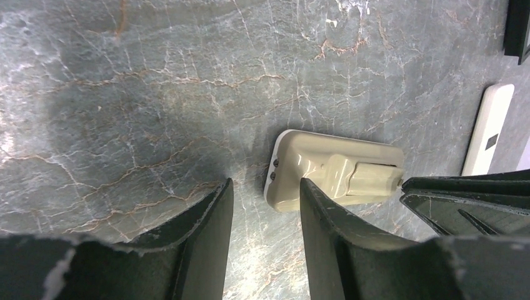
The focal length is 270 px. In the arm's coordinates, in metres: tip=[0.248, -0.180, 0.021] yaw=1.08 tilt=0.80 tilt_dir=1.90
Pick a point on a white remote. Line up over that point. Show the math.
White remote: at (487, 128)
Going straight down, the gripper lands at: (252, 175)
Offset right in the picture ≈ 0.337 m
Offset up in the picture ≈ -0.018 m (as if seen from straight overhead; perspective puts the point's pixel above the landing spot)
Picture right, in the arm's axes = (cos(yaw), sin(yaw)) = (cos(1.08), sin(1.08)) = (0.471, 0.882)
Picture up, in the arm's axes = (-sin(yaw), cos(yaw)) = (-0.882, 0.471)
Move = offset right * picture right + offset up * picture up = 0.337 * (0.471, 0.882) + (-0.018) * (-0.882, 0.471) = (0.175, 0.289) m
Goal = tip + move = (0.248, -0.180) + (0.175, 0.289) = (0.423, 0.109) m
Length of the move = sqrt(0.175^2 + 0.289^2) = 0.338 m
Lined up before the move (within 0.02 m)? 0.338 >= 0.02, so no
